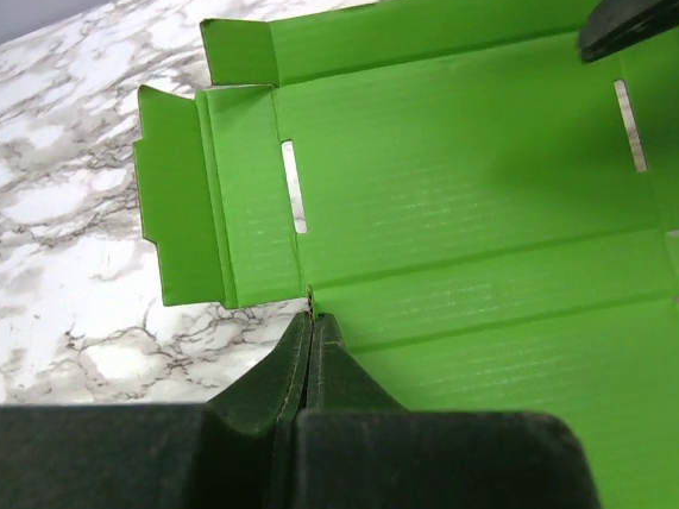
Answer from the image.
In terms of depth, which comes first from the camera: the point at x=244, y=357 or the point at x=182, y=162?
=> That's the point at x=182, y=162.
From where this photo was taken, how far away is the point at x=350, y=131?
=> Approximately 17.0 centimeters.
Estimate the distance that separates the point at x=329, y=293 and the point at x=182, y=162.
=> Around 6.7 centimeters.
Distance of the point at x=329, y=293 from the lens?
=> 16.1 centimeters or so.
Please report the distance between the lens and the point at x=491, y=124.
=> Roughly 16.8 centimeters from the viewpoint.
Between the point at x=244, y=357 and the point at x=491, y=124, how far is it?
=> I get 15.1 centimeters.
